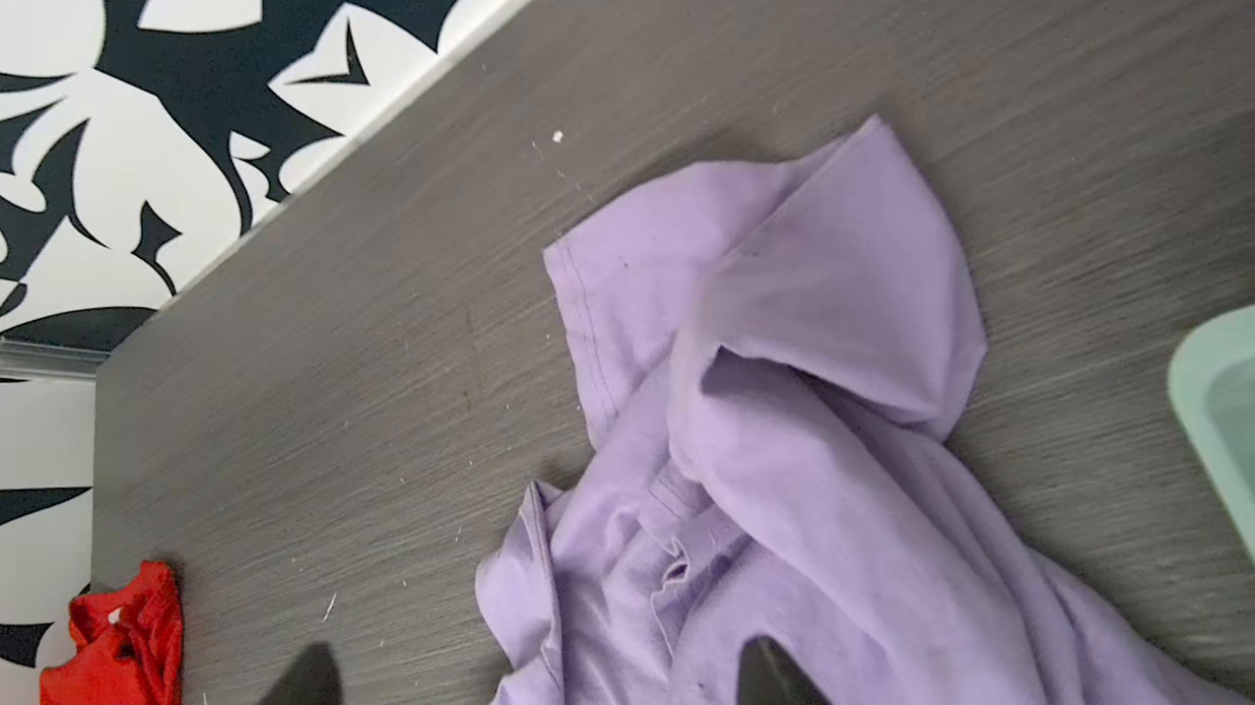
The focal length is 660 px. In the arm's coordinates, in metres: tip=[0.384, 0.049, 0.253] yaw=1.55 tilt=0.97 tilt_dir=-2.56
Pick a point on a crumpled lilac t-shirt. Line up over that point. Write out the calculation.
Crumpled lilac t-shirt: at (815, 511)
Where the gripper would land: (863, 565)
Gap right in the image ≈ -0.011 m
Gap up in the image ≈ 0.016 m
Image right, in the arm's axes = (cos(yaw), sin(yaw)) = (cos(1.55), sin(1.55)) = (0.021, 1.000)
Image up, in the arm's axes = (-sin(yaw), cos(yaw)) = (-1.000, 0.021)
Move = gap right × image right + gap up × image up = -0.011 × (0.021, 1.000) + 0.016 × (-1.000, 0.021) = (-0.016, -0.011) m
Goal = tip + move = (0.384, 0.049) + (-0.016, -0.011) = (0.368, 0.038) m
Length of the move = √((-0.016)² + (-0.011)²) = 0.019 m
Lined up to begin with (within 0.02 m)? 0.019 < 0.02, so yes
